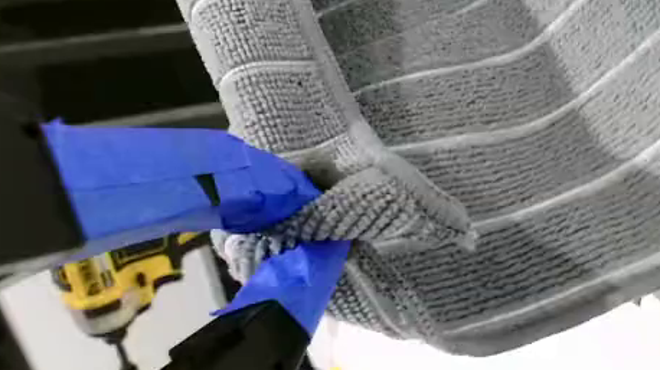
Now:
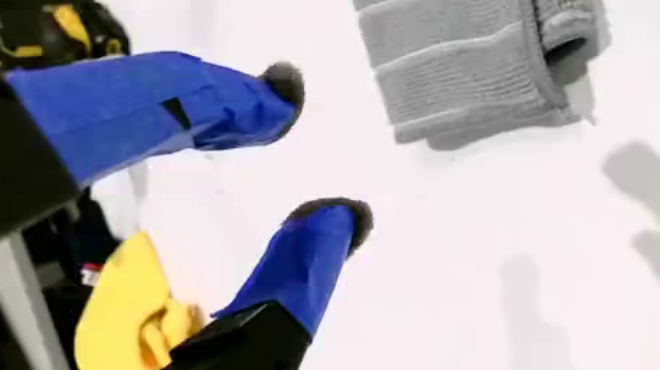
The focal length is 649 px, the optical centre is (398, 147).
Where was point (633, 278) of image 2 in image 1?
out of view
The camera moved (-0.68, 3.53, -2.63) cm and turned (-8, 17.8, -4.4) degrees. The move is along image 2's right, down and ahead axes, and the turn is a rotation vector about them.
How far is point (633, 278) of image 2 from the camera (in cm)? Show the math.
In image 1: out of view, so can't triangulate
Depth by eye ≈ 21.8 cm
